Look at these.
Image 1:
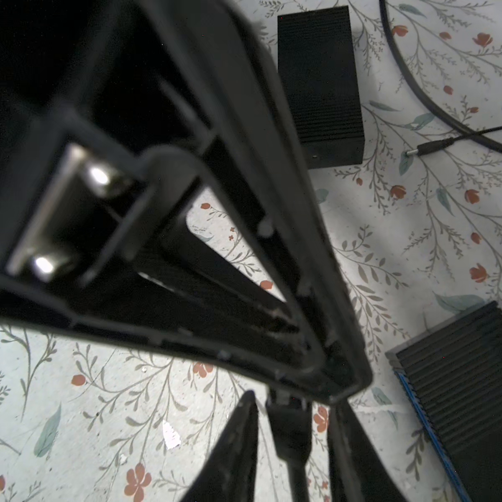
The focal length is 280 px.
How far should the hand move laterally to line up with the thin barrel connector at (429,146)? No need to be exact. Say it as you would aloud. Eleven centimetres to the right
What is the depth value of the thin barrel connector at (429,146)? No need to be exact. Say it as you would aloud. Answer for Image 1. Twenty-two centimetres
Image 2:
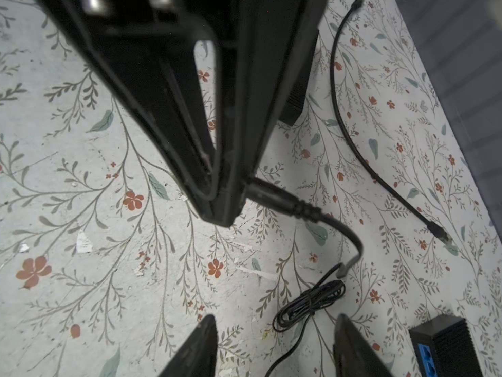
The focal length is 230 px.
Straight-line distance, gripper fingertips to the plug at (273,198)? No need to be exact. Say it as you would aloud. Five centimetres
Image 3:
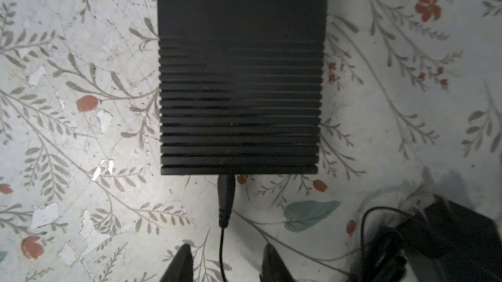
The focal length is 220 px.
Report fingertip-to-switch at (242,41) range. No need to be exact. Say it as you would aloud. Eight centimetres
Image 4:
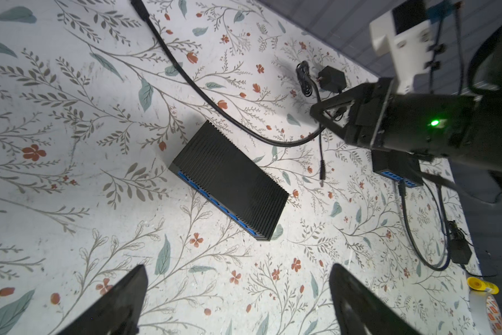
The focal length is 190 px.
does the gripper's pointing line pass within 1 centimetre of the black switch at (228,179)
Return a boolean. False
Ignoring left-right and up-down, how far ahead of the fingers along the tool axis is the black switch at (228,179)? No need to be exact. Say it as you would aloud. Thirteen centimetres
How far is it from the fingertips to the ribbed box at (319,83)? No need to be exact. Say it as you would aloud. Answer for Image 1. Twenty-two centimetres
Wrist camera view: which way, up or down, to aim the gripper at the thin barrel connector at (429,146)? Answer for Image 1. Up
